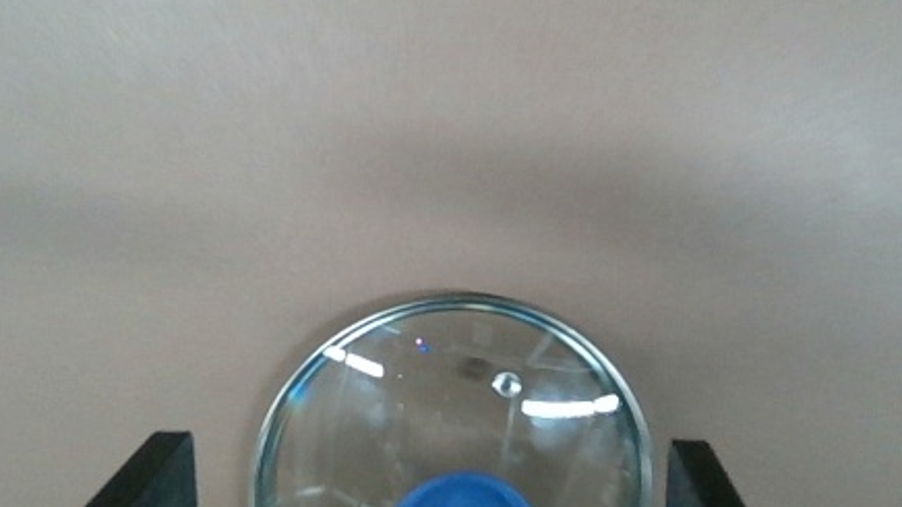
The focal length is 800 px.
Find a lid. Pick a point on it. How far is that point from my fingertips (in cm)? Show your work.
Where the fingertips would meet: pixel (431, 483), depth ≈ 16.4 cm
Lid: pixel (456, 501), depth ≈ 29.9 cm
Forward = object depth - fingertip depth = 29.9 - 16.4 = 13.5 cm
Right of the fingertips ≈ 0.1 cm
Down from the fingertips ≈ 5.8 cm
Distance = √(forward² + right² + down²) = √(13.5² + 0.1² + 5.8²) = 14.7 cm
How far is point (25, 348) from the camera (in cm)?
32.7
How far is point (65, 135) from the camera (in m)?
0.319
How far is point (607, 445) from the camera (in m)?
0.358
